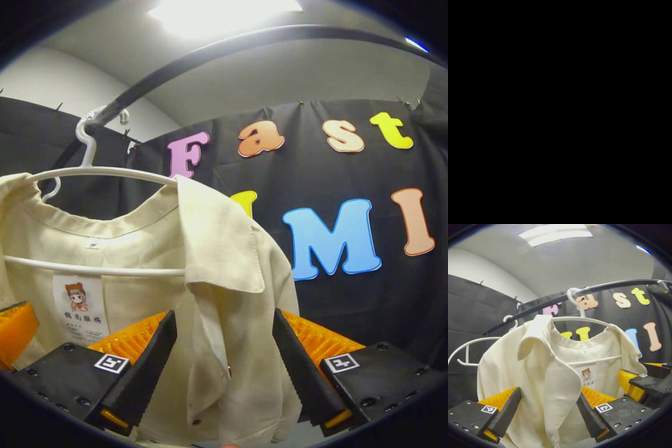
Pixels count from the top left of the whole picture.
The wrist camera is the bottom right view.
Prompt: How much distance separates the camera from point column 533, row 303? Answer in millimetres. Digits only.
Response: 1273

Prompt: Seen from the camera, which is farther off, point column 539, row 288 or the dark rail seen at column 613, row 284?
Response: point column 539, row 288

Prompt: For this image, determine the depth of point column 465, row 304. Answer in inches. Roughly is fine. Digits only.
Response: 24

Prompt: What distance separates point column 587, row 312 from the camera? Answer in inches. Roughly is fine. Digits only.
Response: 39

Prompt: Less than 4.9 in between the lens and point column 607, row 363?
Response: no

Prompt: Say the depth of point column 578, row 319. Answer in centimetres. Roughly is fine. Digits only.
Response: 21

